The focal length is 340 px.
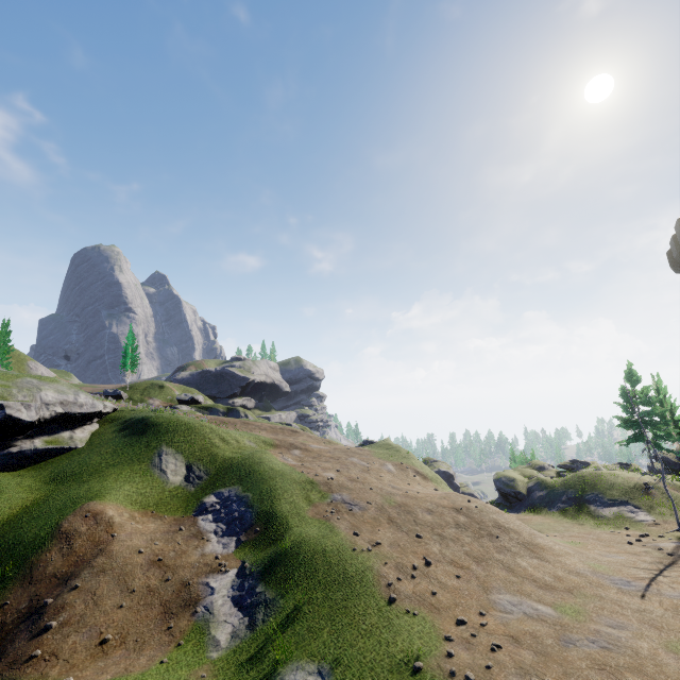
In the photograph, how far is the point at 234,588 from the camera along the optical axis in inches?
555

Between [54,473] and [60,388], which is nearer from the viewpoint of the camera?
[54,473]

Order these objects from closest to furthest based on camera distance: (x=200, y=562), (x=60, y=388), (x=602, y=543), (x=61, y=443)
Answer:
(x=200, y=562), (x=602, y=543), (x=61, y=443), (x=60, y=388)

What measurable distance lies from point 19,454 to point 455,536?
28.3 meters

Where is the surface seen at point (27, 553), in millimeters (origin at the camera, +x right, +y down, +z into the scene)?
(-14380, 9790, 15625)

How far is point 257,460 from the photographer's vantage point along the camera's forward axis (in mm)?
24891

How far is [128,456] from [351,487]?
51.9 ft

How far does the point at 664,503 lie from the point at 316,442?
2657 cm

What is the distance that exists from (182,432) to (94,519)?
374 inches

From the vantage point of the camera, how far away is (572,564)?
15188 mm

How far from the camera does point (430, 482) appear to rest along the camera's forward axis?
2623cm

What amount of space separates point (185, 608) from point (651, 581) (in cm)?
1852

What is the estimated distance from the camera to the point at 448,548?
1563cm

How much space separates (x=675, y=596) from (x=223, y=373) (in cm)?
6793

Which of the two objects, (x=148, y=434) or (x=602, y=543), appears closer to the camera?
(x=602, y=543)

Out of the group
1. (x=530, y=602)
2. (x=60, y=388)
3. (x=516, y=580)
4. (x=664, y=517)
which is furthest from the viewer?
(x=60, y=388)

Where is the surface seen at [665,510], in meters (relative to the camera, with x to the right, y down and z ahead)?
(21.27, 11.14, 22.20)

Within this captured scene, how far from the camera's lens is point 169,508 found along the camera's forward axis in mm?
20750

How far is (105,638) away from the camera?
12.0m

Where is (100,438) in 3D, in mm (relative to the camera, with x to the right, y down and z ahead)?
(-18828, 7723, 26719)

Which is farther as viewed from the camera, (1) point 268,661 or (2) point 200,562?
(2) point 200,562

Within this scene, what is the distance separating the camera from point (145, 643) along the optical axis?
471 inches

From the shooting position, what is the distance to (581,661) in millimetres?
9289
